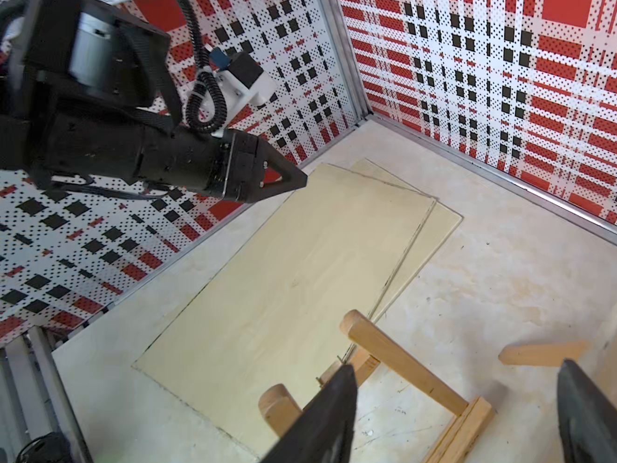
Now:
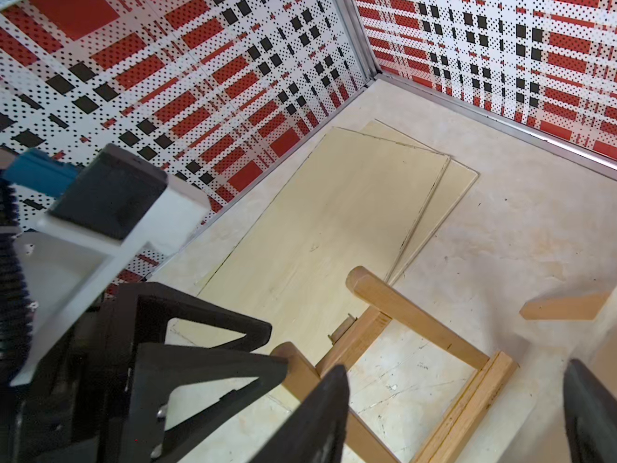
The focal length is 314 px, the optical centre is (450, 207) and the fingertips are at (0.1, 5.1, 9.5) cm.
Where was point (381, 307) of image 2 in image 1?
[371, 350]
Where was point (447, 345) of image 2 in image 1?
[430, 389]
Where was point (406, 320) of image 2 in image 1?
[391, 361]
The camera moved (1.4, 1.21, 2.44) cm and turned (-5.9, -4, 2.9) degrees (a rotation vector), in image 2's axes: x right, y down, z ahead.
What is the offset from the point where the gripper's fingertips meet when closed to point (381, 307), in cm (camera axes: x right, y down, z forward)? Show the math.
Match in image 1: (371, 350)
Lens distortion: small
With the camera's turn undone = (371, 350) rotated by (5.9, 4, -2.9) degrees = (403, 314)
Disparity in x = 403 - 381 = 22 px
Pixels from centre = 403 - 450 = -47 px
Depth = (focal length · move right - pixels from centre · move ahead) / disparity = (314 · 1.4 - (-47) · 2.44) / 22 = (439.6 - (-114.68)) / 22 = 554.28 / 22 = 25.2 cm
Right of the camera ≈ -5.5 cm
Down from the camera ≈ 7.5 cm
From the fingertips = (right, down, depth) - fingertips = (-5.5, 7.5, 25.2) - (0.1, 5.1, 9.5) = (-5.6, 2.4, 15.7) cm
Between the fingers? no
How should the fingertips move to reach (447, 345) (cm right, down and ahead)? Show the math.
Match in image 1: (430, 389)
Lens distortion: small
With the camera's turn undone = (430, 389) rotated by (5.9, 4, -2.9) degrees = (460, 348)
Disparity in x = 460 - 447 = 13 px
Pixels from centre = 460 - 450 = 10 px
Depth = (focal length · move right - pixels from centre · move ahead) / disparity = (314 · 1.4 - 10 · 2.44) / 13 = (439.6 - 24.4) / 13 = 415.2 / 13 = 31.9 cm
Right of the camera ≈ -0.3 cm
Down from the camera ≈ 13.2 cm
From the fingertips = (right, down, depth) - fingertips = (-0.3, 13.2, 31.9) - (0.1, 5.1, 9.5) = (-0.4, 8.1, 22.4) cm
Between the fingers? no
